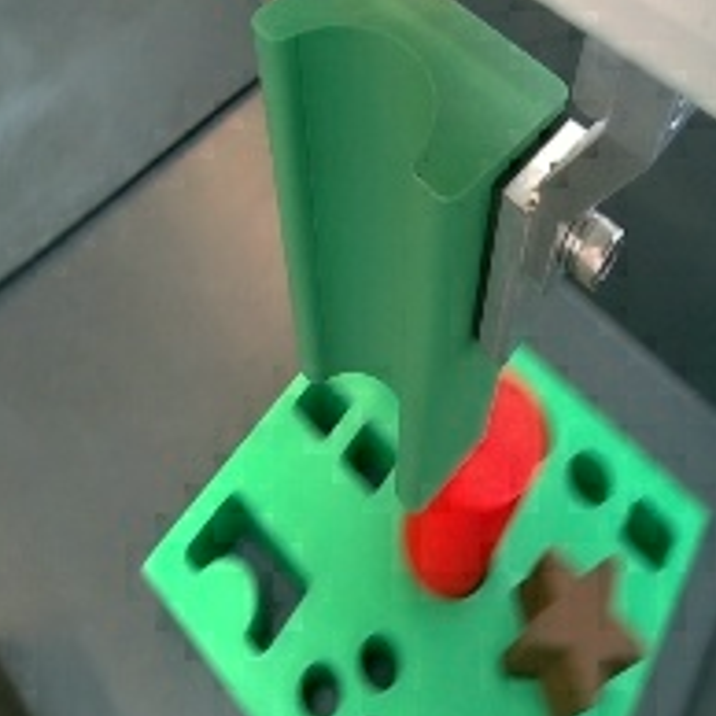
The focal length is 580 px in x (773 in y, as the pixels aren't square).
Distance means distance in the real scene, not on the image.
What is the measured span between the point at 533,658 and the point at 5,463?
341 mm

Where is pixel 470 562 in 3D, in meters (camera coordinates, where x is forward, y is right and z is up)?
(0.273, 0.054, -0.073)

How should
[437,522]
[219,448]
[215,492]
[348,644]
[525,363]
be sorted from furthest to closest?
[219,448], [525,363], [215,492], [348,644], [437,522]

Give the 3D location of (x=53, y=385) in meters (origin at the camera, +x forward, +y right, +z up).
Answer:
(0.412, -0.214, -0.014)

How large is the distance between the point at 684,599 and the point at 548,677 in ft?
0.462

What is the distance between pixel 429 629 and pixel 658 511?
14.7cm

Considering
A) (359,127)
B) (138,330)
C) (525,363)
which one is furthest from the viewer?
(138,330)

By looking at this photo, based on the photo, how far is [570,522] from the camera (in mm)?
328

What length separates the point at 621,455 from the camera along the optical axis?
0.345 meters

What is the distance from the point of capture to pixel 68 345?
1.394 feet

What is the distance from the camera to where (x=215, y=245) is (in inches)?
18.33

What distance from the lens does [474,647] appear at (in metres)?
0.300

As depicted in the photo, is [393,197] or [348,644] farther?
[348,644]

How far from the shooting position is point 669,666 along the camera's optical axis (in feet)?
1.128

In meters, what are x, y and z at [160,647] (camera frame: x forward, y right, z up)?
(0.345, -0.116, -0.128)

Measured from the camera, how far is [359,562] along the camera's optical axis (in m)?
0.316

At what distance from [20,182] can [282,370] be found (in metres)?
0.231

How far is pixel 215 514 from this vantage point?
330 millimetres

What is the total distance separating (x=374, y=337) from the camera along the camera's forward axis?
0.173 metres

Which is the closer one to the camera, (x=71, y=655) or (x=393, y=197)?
(x=393, y=197)

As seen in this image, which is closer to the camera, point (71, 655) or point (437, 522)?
point (437, 522)

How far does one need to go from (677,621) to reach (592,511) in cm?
8.9

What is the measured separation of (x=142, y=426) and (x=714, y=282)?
39.6 cm
